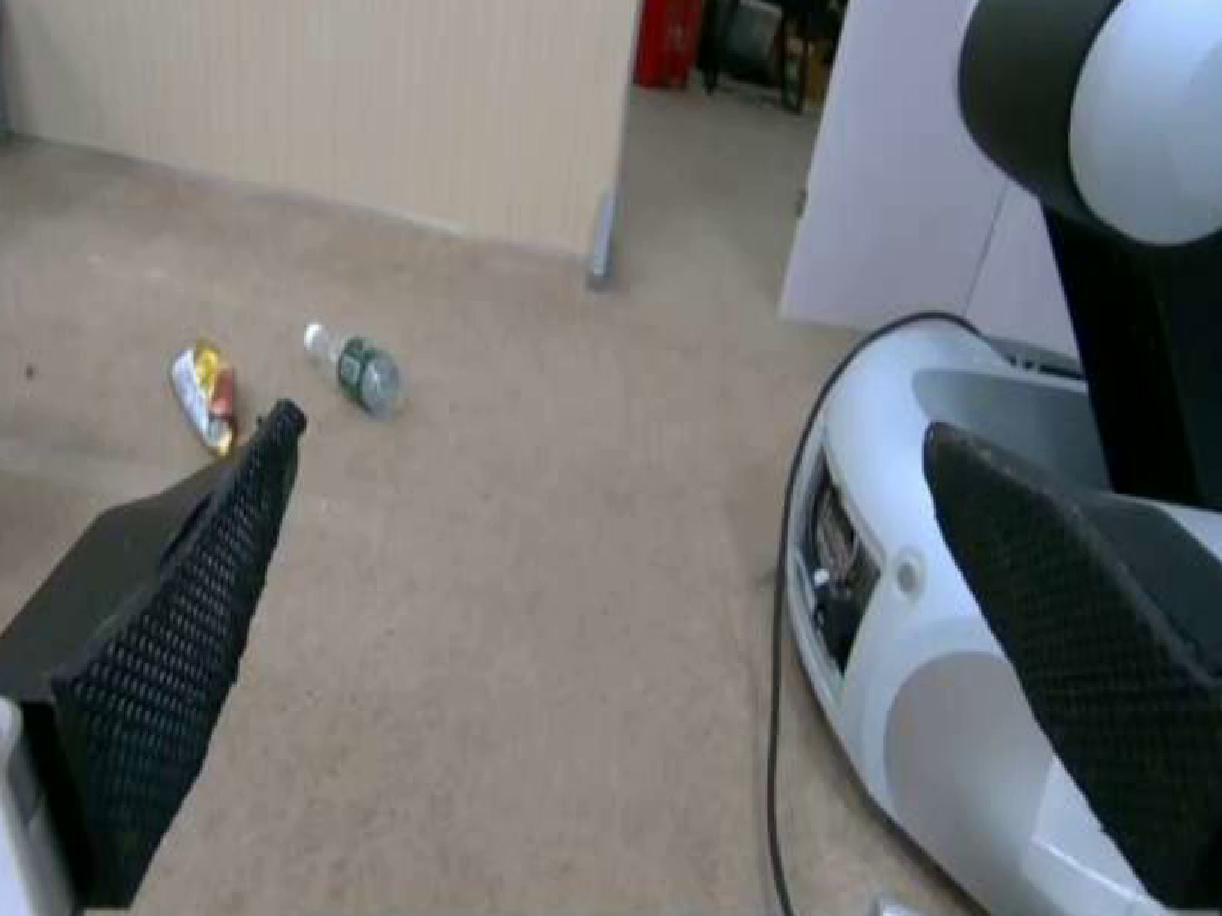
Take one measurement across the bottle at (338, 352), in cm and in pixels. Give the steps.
Physical span ≈ 16.9 cm
Edges: (306, 328), (400, 399)
Apparent span = sqrt((400 - 306)^2 + (399 - 328)^2) = 118 px
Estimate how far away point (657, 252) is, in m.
1.67
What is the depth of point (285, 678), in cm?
64.9
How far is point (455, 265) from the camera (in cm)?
141.5
